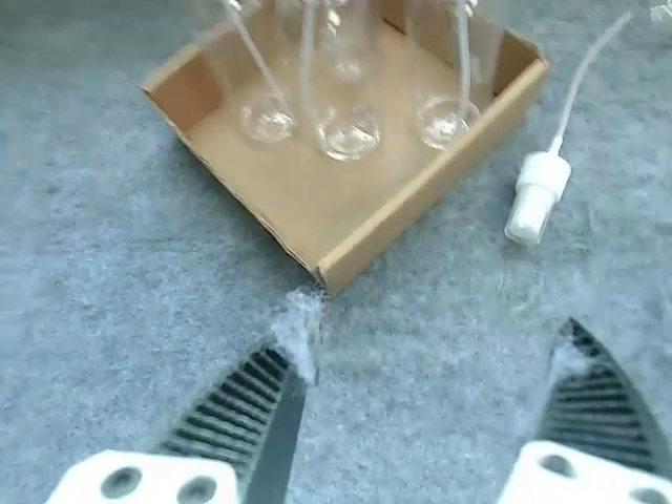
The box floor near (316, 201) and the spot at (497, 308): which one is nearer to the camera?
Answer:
the spot at (497, 308)
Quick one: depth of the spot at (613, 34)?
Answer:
28.0 cm
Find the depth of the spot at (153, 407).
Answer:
24.2 cm
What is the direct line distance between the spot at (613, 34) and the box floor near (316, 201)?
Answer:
20.2 cm
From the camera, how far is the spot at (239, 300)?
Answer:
25.6 cm
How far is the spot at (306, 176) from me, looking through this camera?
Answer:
27.7 cm
